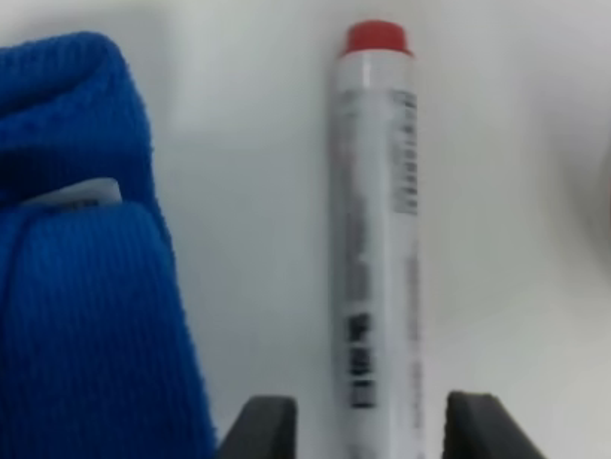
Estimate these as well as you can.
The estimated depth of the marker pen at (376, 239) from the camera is 7in.
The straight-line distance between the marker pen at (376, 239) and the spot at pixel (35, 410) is 3in.
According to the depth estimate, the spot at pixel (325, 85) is 7in from the camera.
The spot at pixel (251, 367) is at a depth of 7in.
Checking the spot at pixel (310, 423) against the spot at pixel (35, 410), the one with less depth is the spot at pixel (35, 410).
